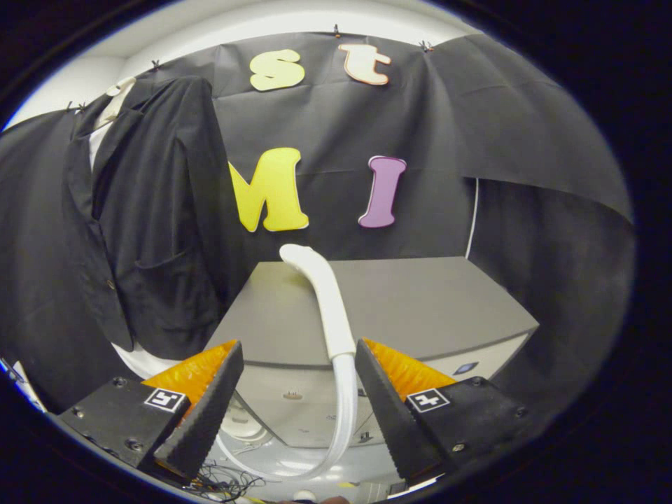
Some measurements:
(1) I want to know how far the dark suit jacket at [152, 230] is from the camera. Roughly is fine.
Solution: 10 inches
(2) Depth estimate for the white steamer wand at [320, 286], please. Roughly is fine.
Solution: 13 inches
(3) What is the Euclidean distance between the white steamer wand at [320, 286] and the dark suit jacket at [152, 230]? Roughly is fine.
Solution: 11 inches
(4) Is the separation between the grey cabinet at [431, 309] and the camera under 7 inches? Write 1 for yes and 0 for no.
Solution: 0
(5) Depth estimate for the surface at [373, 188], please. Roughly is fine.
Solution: 30 inches
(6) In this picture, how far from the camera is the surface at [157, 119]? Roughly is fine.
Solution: 9 inches
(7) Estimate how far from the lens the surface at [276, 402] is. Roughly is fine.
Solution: 12 inches
